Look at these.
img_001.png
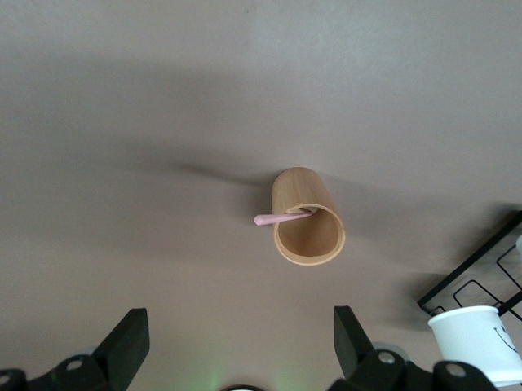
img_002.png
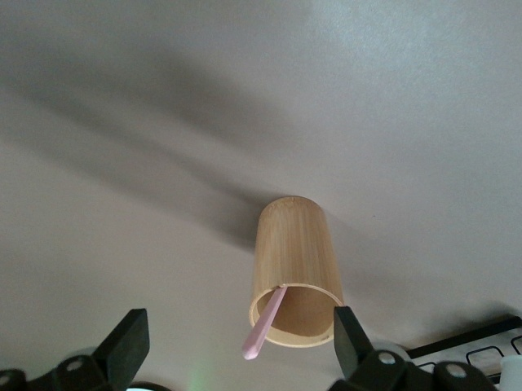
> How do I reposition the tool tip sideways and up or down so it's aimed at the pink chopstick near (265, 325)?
Right by 0.013 meters / down by 0.020 meters
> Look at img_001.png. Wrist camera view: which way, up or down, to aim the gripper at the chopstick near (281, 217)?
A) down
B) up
B) up
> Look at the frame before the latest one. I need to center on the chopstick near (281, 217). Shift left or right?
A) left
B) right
B) right
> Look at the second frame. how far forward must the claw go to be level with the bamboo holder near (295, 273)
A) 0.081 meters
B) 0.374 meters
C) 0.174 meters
A) 0.081 meters
